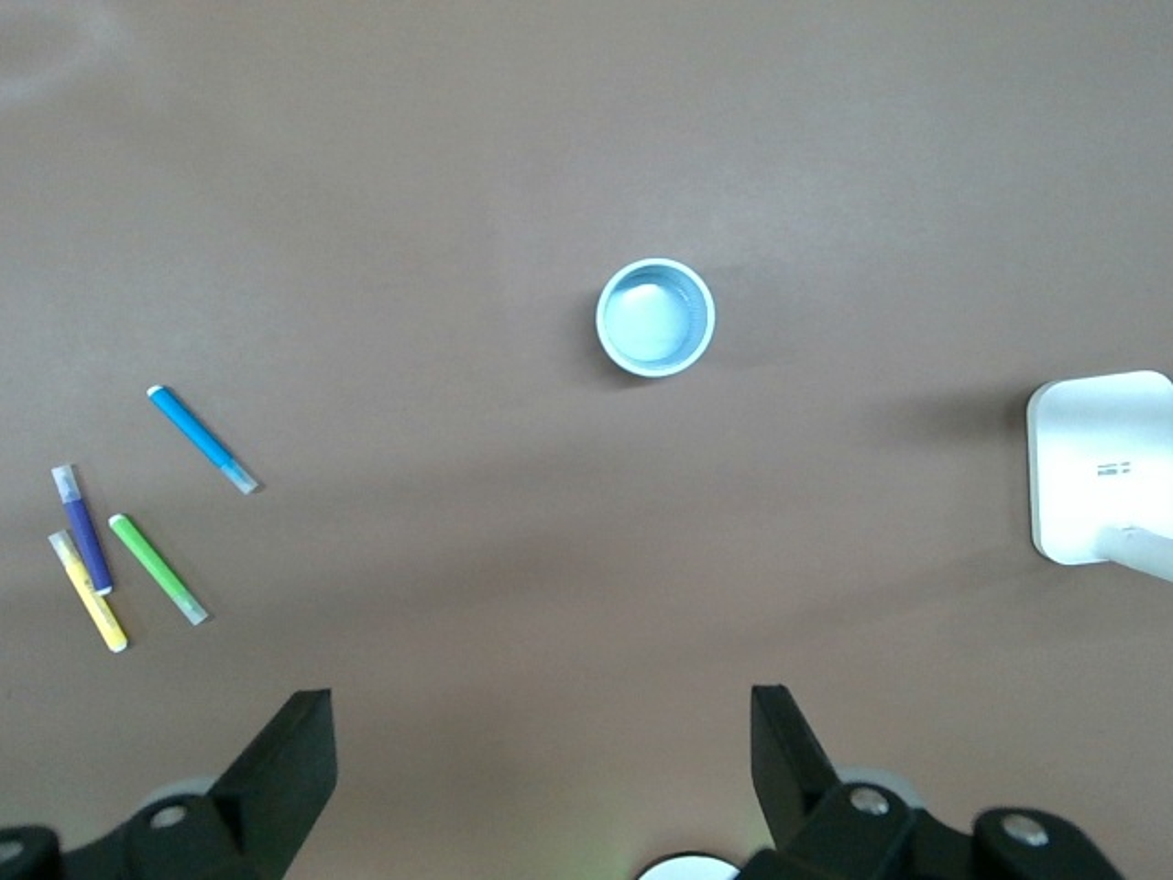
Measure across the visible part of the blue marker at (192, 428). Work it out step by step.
Real size: about 13.1 cm
Opposite edges: (153, 388), (253, 490)
Apparent size = sqrt((253 - 153)^2 + (490 - 388)^2) = 143 px
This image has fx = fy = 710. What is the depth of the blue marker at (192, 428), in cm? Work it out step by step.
Distance = focal length * real size / apparent size = 710 * 13.1 / 143 = 65.0 cm
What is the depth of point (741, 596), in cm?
67.5
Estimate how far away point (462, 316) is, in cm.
64.6
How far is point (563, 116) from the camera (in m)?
0.615
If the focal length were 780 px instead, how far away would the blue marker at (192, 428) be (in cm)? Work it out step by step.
Distance = focal length * real size / apparent size = 780 * 13.1 / 143 = 71.5 cm
